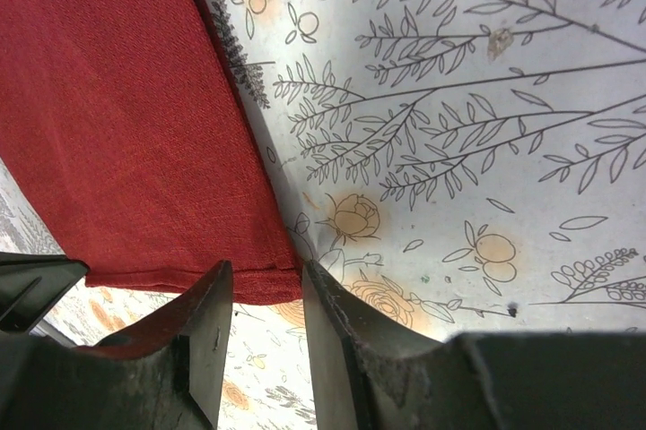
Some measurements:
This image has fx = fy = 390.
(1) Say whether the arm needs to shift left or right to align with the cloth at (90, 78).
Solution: left
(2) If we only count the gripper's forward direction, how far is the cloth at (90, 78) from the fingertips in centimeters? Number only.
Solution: 9.4
